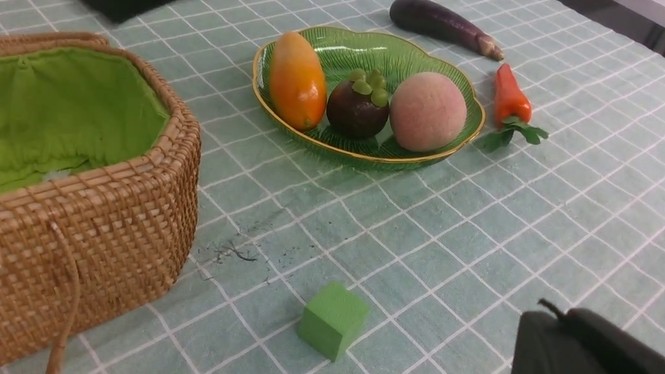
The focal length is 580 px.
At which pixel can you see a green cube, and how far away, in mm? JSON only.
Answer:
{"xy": [334, 320], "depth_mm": 403}

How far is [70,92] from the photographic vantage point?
0.46m

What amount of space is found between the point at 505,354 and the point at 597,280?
14.6cm

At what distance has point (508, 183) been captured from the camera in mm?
645

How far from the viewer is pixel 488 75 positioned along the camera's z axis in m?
0.82

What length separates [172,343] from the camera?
414 millimetres

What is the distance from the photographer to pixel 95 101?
0.46 metres

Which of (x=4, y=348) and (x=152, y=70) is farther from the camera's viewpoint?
(x=152, y=70)

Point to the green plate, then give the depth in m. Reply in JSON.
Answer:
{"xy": [364, 46], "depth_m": 0.742}

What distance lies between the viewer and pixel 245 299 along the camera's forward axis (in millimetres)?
456

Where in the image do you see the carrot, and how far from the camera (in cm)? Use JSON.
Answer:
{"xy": [510, 96], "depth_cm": 68.2}

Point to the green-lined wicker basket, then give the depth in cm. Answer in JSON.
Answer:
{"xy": [42, 251], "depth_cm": 33.1}

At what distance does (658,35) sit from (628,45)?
0.28m

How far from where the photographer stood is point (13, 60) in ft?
1.40

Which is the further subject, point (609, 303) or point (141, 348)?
point (609, 303)

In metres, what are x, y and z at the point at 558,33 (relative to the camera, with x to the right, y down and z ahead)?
(0.379, -0.257, 0.995)

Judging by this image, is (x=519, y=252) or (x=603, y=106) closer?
(x=519, y=252)

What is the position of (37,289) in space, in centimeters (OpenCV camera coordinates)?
(-17.6, 6.1, 34.7)

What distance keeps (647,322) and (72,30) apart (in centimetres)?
70.0

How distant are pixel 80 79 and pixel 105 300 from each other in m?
0.17

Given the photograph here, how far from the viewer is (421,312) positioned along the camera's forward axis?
18.98 inches

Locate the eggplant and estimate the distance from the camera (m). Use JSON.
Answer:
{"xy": [442, 23], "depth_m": 0.847}
